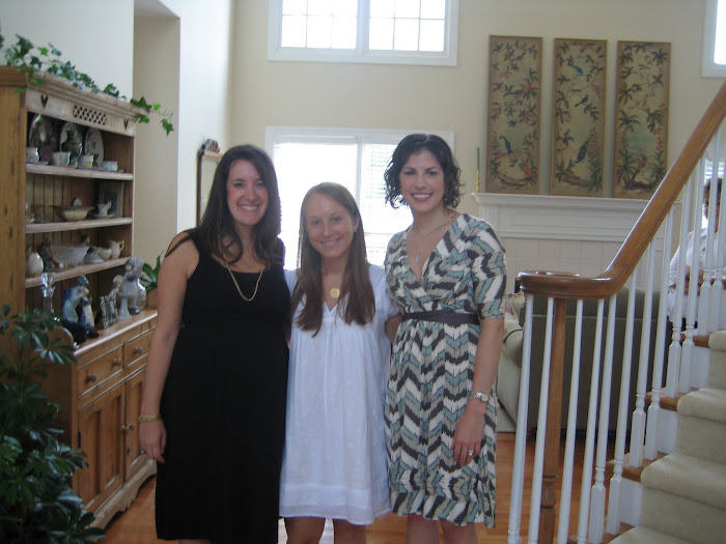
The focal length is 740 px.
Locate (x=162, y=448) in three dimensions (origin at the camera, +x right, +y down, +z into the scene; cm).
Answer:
(-57, 50, 211)

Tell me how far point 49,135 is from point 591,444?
2474 millimetres

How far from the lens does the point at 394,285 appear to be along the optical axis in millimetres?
2111

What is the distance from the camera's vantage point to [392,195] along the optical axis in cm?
222

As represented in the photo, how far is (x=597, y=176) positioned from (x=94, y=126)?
551 centimetres

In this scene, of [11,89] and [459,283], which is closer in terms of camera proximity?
[459,283]

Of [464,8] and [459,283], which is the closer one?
[459,283]

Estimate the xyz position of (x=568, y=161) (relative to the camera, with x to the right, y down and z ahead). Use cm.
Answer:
(209, -113, 751)

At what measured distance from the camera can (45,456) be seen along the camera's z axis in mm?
2150

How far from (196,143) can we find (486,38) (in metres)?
3.31

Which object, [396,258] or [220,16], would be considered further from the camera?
[220,16]

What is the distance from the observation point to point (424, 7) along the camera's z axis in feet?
25.2

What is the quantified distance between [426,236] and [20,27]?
2088mm

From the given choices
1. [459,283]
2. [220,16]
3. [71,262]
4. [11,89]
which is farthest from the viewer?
[220,16]

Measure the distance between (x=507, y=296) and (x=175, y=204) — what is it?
9.39 feet

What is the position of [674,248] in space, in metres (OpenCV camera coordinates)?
(3.28, -0.25, 7.79)

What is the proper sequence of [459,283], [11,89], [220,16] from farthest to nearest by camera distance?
[220,16] > [11,89] > [459,283]

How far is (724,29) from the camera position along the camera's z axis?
762 centimetres

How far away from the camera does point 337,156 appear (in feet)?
25.1

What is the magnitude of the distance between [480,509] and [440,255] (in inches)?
27.8

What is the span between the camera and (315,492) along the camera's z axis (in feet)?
6.77

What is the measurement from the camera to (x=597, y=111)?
752 cm

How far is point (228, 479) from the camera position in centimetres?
208
